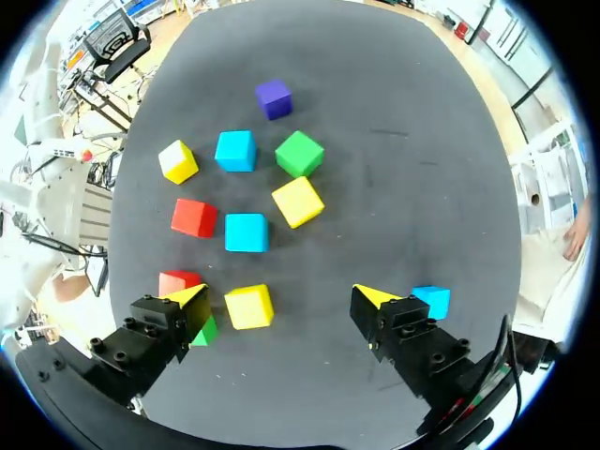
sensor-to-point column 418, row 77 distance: 19.8 cm
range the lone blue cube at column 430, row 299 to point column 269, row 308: 14.7 cm
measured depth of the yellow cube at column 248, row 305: 14.1 cm
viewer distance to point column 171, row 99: 21.9 cm
